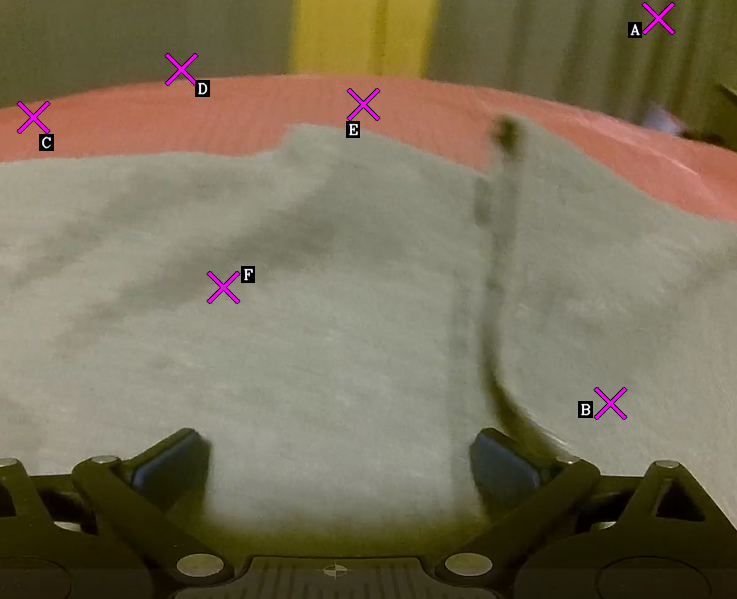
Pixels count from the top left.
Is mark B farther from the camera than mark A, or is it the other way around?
mark A
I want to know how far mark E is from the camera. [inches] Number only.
15.2
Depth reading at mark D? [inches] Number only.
39.1
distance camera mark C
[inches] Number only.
15.1
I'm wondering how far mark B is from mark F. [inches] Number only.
7.4
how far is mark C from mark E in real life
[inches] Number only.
14.5
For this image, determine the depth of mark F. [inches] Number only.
8.3
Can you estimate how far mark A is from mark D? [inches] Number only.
53.1
